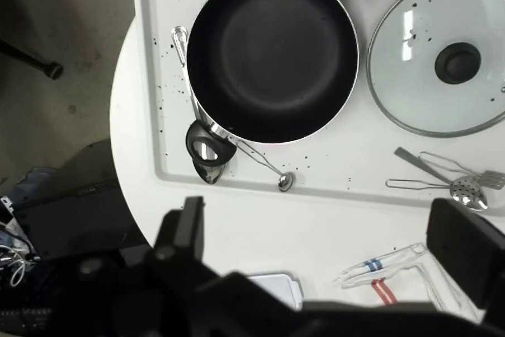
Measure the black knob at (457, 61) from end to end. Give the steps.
Physical span: about 5.7 cm
Edges: (457, 42), (457, 83)
Span in pixels = 83 - 42 = 41 px
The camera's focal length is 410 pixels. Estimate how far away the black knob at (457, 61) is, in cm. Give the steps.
Depth = focal length * physical span / span in pixels = 410 * 5.7 / 41 = 57.0 cm
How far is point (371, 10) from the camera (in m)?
0.621
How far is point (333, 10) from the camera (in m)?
0.613
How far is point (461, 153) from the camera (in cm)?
68.8
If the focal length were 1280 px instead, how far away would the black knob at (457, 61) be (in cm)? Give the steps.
Depth = focal length * physical span / span in pixels = 1280 * 5.7 / 41 = 178.0 cm
